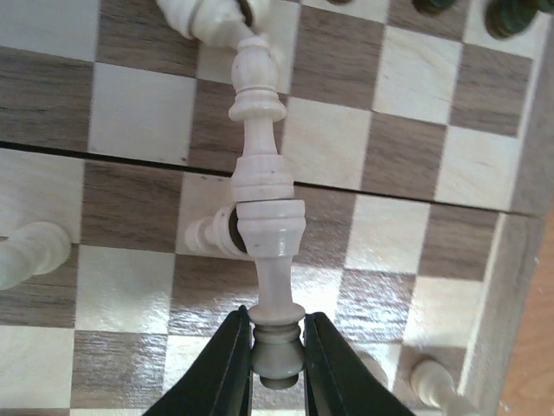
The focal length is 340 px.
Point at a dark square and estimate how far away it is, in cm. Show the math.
Pixel: (45, 97)
Endpoints: (38, 145), (47, 55)
Size in the image = √((47 - 38)² + (145 - 55)²) = 90 px
True size ≈ 2.7 cm
Distance from the camera = focal length · true size / size in the image = 340 · 2.7 / 90 = 10.2 cm
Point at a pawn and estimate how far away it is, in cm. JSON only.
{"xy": [37, 247], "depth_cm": 9.6}
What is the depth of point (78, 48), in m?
0.101
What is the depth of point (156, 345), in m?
0.119
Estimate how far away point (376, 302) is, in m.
0.131
